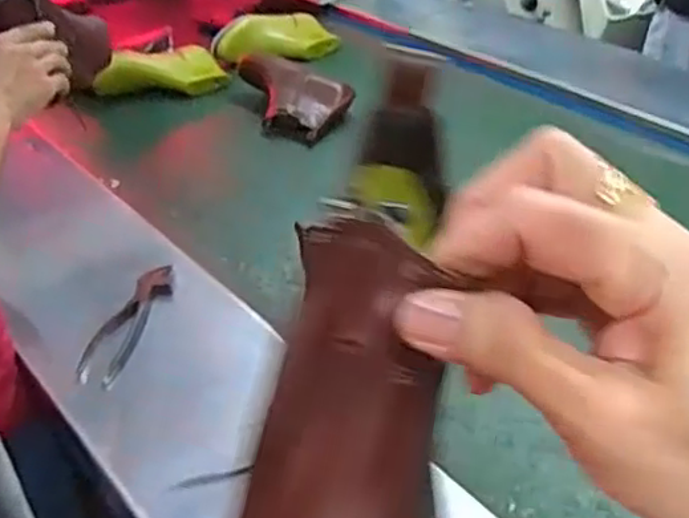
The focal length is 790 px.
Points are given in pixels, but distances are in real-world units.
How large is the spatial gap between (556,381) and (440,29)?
1.912 meters

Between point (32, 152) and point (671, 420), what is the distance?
127.4cm

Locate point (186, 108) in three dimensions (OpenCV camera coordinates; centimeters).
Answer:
(-28.7, -27.4, 149.4)

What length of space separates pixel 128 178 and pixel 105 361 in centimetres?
72.3

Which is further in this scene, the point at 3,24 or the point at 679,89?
the point at 679,89

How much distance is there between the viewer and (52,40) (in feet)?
3.098

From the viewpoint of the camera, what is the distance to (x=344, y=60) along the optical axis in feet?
6.276

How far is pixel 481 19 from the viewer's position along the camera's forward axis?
6.356 feet

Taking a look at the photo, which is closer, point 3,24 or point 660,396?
point 660,396

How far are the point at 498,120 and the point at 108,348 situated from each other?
3.810ft

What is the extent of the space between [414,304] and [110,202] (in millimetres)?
1057

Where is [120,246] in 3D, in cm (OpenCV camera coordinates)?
(-32.0, -1.6, 116.0)

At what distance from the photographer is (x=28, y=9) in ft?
3.103

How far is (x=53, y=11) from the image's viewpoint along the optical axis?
972 mm

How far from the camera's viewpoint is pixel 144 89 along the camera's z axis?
146.8 cm

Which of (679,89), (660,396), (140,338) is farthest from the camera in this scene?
(679,89)

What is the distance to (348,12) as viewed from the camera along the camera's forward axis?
1.881 meters

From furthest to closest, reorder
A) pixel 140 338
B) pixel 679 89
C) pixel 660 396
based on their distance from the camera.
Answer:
1. pixel 679 89
2. pixel 140 338
3. pixel 660 396

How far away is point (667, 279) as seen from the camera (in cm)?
19.1

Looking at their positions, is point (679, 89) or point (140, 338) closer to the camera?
point (140, 338)

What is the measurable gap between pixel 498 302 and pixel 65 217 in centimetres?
108.2

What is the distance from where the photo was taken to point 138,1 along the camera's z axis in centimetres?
208.2

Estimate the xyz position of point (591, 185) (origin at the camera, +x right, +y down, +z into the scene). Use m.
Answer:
(0.068, -0.020, 0.216)
